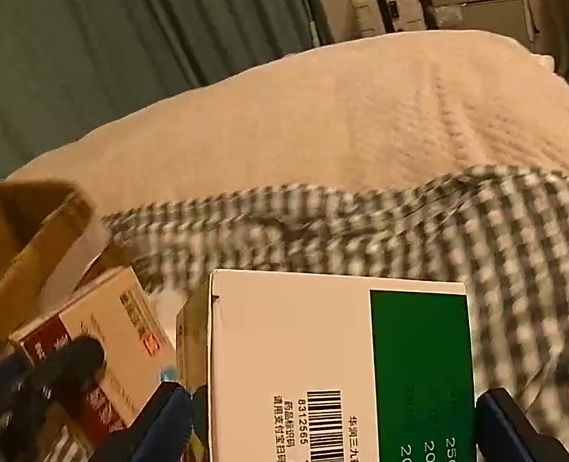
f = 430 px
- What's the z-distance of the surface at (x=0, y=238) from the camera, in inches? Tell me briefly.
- The surface at (x=0, y=238) lies at roughly 18.7 in from the camera.
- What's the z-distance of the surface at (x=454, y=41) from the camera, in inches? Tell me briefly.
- The surface at (x=454, y=41) lies at roughly 18.6 in from the camera.
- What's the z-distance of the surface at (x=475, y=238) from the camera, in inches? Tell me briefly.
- The surface at (x=475, y=238) lies at roughly 11.5 in from the camera.
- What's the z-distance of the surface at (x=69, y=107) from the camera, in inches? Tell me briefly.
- The surface at (x=69, y=107) lies at roughly 62.2 in from the camera.
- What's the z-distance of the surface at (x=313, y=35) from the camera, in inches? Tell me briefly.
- The surface at (x=313, y=35) lies at roughly 84.1 in from the camera.
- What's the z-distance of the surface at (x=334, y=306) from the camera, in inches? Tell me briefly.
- The surface at (x=334, y=306) lies at roughly 4.1 in from the camera.
